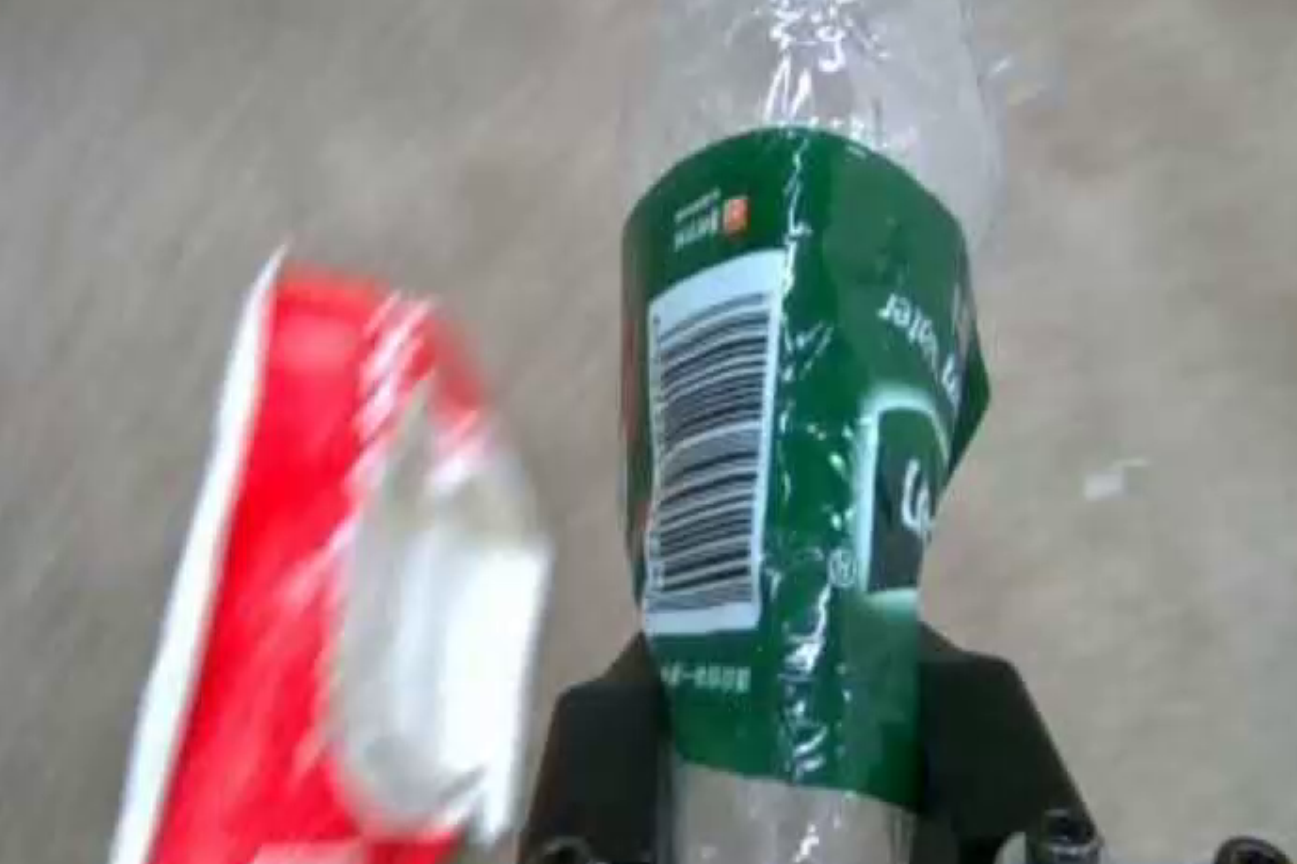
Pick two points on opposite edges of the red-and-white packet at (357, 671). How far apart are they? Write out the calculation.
Physical size ≈ 10.0 cm
Opposite edges: (162, 629), (523, 707)
Size in the image = sqrt((523 - 162)^2 + (707 - 629)^2) = 369 px
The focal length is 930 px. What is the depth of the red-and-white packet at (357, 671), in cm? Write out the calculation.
Depth = focal length * physical size / size in the image = 930 * 10.0 / 369 = 25.2 cm
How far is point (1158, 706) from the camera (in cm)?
38.0
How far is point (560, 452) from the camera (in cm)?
31.4
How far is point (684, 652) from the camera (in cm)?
11.3
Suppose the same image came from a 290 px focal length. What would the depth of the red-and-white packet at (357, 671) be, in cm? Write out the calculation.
Depth = focal length * physical size / size in the image = 290 * 10.0 / 369 = 7.9 cm
